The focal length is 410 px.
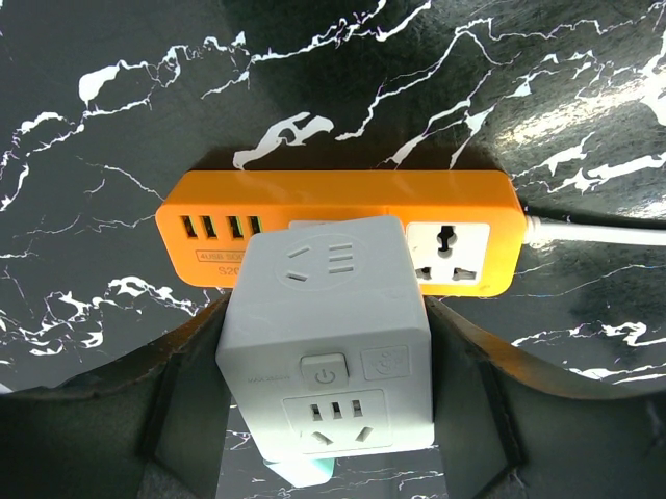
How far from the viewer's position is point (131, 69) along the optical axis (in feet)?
0.565

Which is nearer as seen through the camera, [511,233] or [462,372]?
[462,372]

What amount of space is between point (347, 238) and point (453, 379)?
0.056 meters

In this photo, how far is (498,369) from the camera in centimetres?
8.1

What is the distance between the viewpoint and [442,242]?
17.4cm

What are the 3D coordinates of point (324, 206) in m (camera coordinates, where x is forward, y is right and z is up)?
(0.166, -0.005, 0.019)

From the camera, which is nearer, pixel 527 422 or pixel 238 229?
pixel 527 422

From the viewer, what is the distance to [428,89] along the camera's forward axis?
0.537 feet

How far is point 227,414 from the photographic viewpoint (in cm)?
12.4

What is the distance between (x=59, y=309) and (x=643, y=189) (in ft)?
1.144

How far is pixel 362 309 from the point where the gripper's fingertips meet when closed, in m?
0.039

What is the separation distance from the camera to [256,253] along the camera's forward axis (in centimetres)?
13.8

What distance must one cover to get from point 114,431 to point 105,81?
169 millimetres

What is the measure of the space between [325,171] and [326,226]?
0.179ft

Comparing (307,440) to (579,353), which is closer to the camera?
(307,440)

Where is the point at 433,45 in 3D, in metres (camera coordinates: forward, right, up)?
(0.154, 0.037, 0.079)

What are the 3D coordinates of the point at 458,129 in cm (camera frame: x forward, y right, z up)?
(17.2, 5.1, 5.3)

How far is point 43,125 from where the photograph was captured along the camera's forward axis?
19.3cm

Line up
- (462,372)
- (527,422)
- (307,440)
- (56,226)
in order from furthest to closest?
(56,226)
(307,440)
(462,372)
(527,422)

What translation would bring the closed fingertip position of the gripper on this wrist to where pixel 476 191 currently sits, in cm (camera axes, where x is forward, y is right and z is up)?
(1.7, 5.9, 4.5)

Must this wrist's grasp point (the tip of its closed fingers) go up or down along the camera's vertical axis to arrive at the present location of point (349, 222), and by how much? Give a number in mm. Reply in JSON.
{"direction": "up", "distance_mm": 30}

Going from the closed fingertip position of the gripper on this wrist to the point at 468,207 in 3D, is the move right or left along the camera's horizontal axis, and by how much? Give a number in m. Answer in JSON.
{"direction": "right", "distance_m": 0.053}

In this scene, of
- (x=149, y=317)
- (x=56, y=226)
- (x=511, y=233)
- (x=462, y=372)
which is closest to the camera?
(x=462, y=372)

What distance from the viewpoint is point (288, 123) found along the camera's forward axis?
0.179 metres

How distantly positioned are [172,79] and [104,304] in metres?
0.167

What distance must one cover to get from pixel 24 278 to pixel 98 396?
26.2cm

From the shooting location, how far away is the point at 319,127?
178 millimetres
